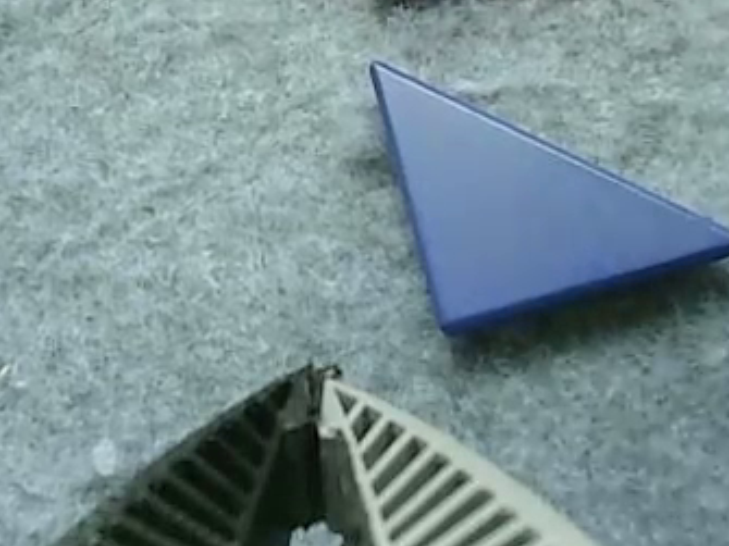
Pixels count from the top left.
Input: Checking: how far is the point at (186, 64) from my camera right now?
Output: 18.1 centimeters.
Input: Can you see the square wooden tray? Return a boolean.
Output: False
